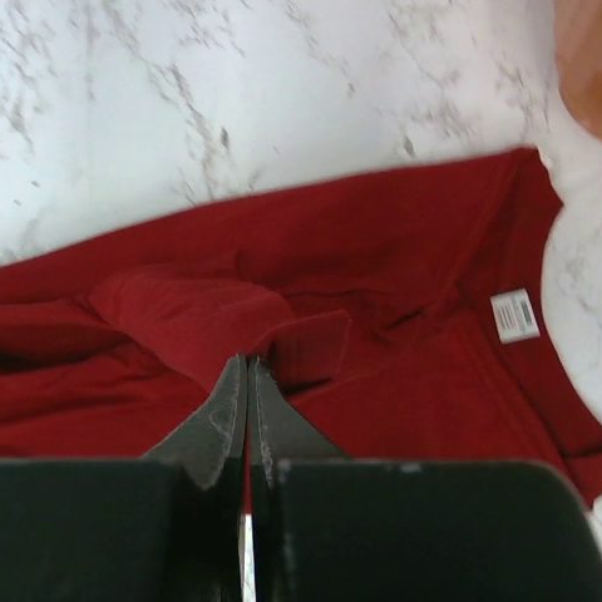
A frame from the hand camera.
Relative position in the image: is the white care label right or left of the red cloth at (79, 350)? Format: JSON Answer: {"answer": "right"}
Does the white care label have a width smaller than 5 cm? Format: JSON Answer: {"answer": true}
